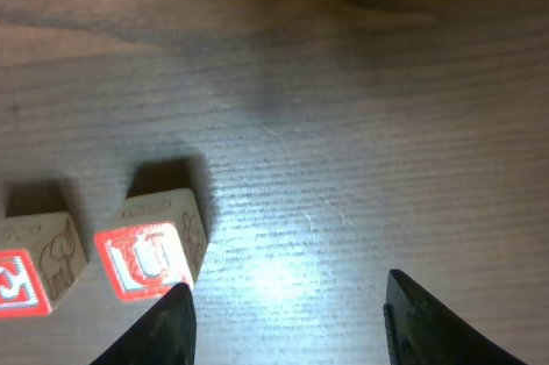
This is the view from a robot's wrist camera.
Q1. Is the wooden block at (18, 266) left or right of the gripper, and by how much? In cm, please.
A1. left by 9.6

Q2. How far is it, along the gripper's heading, from the fingertips to the wooden block at (18, 266)? In cm, please. Number only.
A2. 3.7

